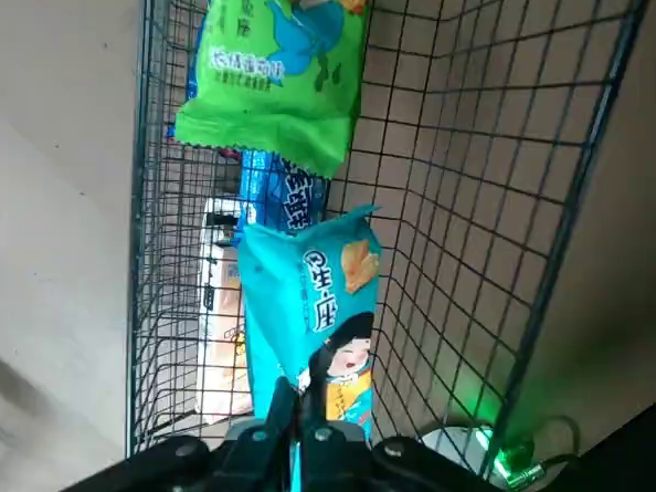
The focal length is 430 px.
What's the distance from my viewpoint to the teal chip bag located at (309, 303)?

13.9 centimeters

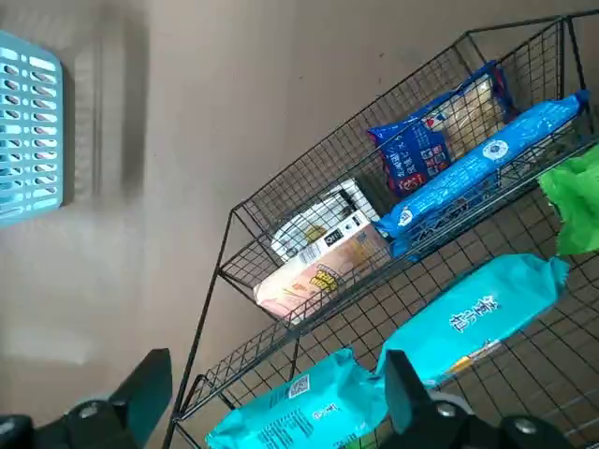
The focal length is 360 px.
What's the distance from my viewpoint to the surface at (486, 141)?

37.1 centimeters

